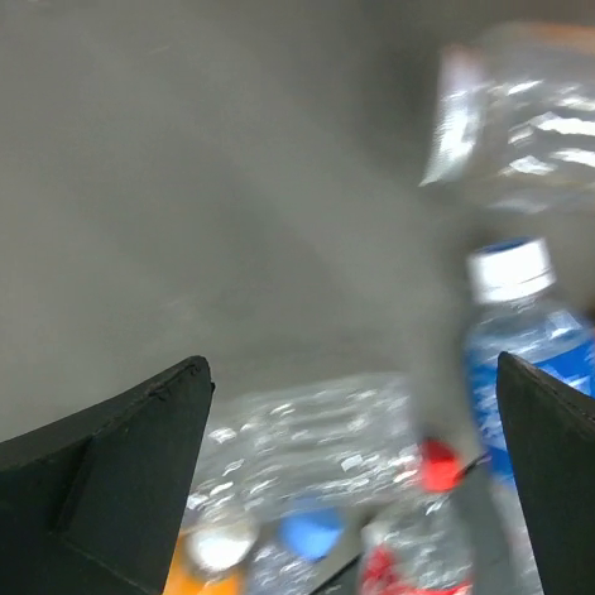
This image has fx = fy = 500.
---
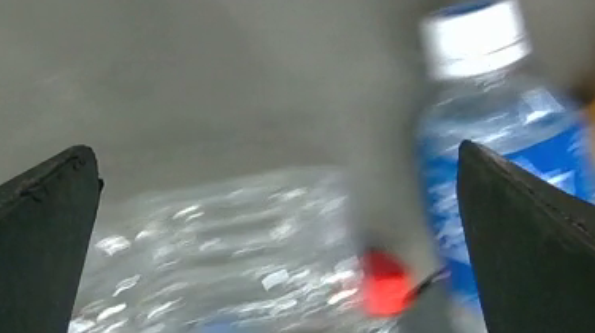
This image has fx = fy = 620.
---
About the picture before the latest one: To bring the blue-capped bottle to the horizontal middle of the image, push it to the left.
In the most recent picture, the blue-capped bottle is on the right.
